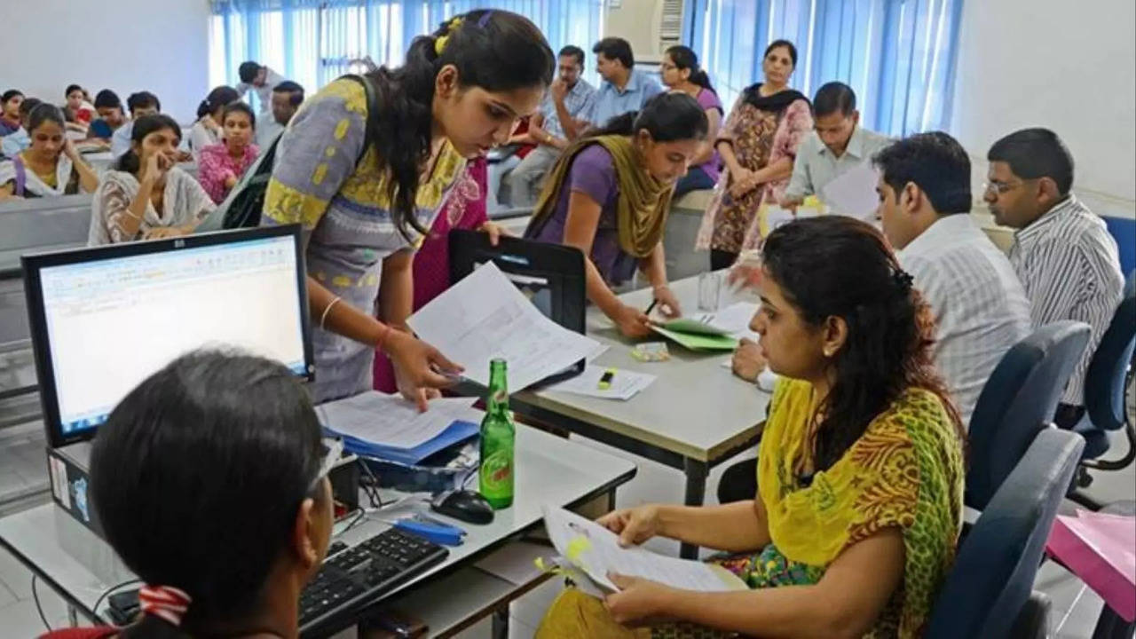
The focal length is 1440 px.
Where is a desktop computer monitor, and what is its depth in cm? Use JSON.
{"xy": [158, 314], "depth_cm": 223.1}
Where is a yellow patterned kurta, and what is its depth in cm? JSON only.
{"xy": [834, 513], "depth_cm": 216.6}
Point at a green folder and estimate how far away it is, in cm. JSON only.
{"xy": [698, 340], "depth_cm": 335.3}
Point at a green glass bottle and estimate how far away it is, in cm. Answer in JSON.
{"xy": [498, 441], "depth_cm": 233.0}
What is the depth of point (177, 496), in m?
1.595
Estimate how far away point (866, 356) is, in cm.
221.6
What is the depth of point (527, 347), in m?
2.998
